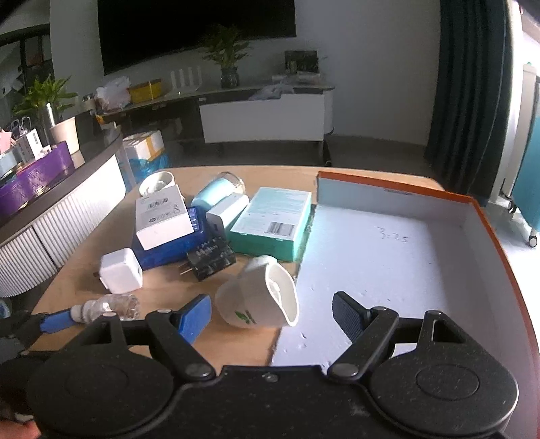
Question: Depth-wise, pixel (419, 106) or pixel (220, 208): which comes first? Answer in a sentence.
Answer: Pixel (220, 208) is closest.

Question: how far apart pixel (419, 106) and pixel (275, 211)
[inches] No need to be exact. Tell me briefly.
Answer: Around 61 inches.

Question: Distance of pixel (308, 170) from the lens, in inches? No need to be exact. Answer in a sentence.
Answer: Its depth is about 17 inches.

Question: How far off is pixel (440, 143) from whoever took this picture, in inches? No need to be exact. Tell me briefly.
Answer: Roughly 44 inches.

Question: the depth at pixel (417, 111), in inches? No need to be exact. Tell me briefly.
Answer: 49 inches, roughly.

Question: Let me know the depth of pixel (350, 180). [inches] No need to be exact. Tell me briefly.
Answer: 12 inches.

